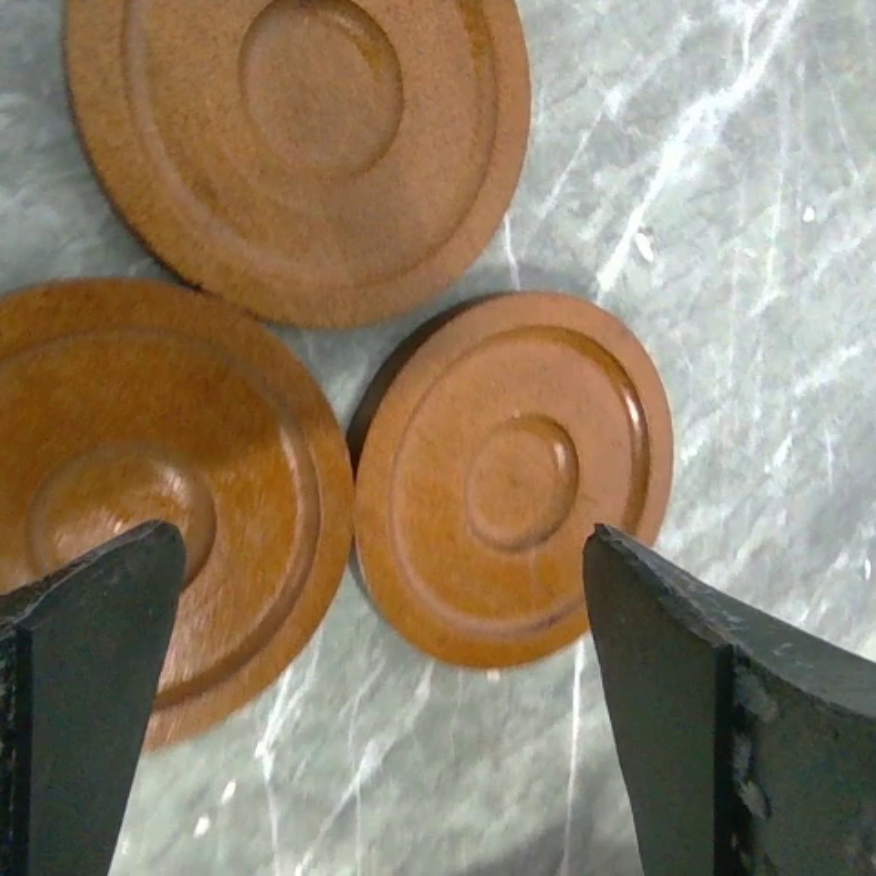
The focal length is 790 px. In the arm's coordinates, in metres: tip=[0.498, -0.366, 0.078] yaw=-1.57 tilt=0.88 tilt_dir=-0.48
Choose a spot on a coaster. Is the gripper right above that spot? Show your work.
Coaster: pixel (103, 409)
Spot straight below the gripper: (290, 491)
Gap right in the image ≈ -0.042 m
Gap up in the image ≈ 0.021 m
Image right, in the arm's axes = (cos(yaw), sin(yaw)) = (cos(-1.57), sin(-1.57)) = (0.001, -1.000)
Image up, in the arm's axes = (-sin(yaw), cos(yaw)) = (1.000, 0.001)
Move = gap right × image right + gap up × image up = -0.042 × (0.001, -1.000) + 0.021 × (1.000, 0.001) = (0.021, 0.042) m
Target = tip + move = (0.498, -0.366) + (0.021, 0.042) = (0.519, -0.324) m
Distance to move = √(0.021² + 0.042²) = 0.047 m
Lined up (within 0.02 m)? 0.047 ≥ 0.02, so no
